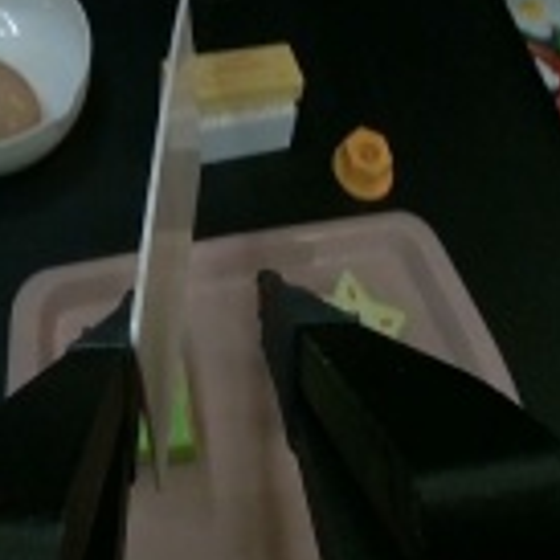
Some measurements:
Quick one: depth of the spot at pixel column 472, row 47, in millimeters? 444
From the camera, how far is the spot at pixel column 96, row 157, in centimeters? 34.6
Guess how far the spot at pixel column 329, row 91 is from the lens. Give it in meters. 0.401
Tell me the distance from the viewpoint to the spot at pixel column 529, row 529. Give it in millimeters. 77
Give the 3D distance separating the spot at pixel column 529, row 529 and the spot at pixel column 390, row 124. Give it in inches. 13.2
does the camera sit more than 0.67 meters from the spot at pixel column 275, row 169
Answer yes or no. no
